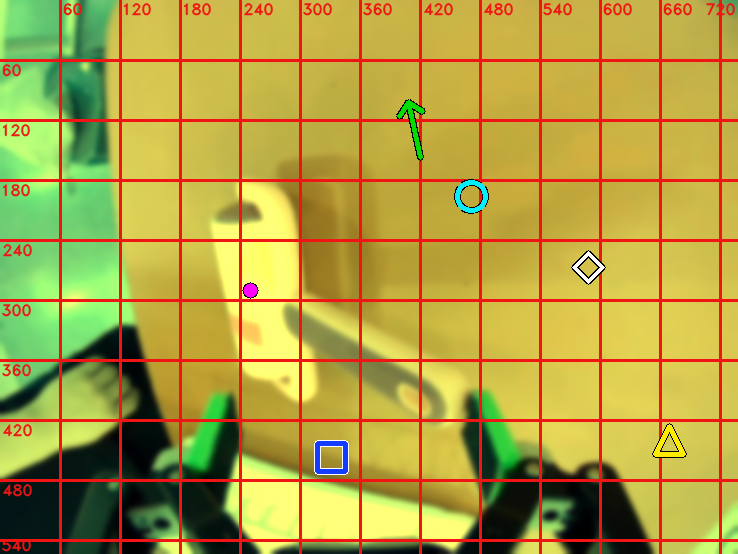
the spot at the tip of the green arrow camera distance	21.0 cm
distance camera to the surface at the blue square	35.4 cm
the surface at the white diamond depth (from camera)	22.0 cm
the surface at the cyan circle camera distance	22.3 cm
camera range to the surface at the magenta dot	21.9 cm
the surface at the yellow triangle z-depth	24.8 cm
